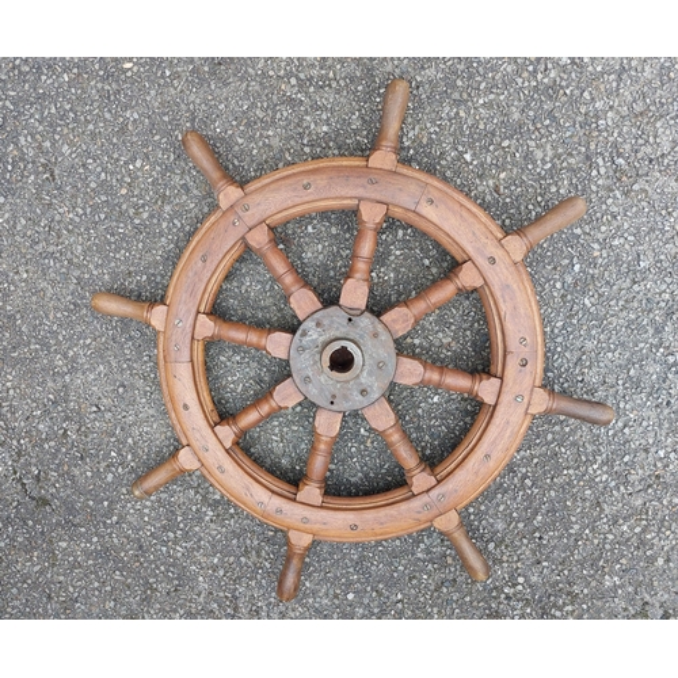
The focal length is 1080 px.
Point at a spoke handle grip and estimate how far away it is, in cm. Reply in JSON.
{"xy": [392, 115], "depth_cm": 167.9}
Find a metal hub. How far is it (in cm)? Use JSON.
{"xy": [342, 360], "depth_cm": 178.7}
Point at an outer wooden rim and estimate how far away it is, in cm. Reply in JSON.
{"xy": [419, 214], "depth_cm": 171.7}
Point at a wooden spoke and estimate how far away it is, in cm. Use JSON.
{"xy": [362, 256], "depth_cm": 170.4}
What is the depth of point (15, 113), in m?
1.92
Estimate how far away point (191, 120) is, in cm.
189.5
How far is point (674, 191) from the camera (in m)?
1.88
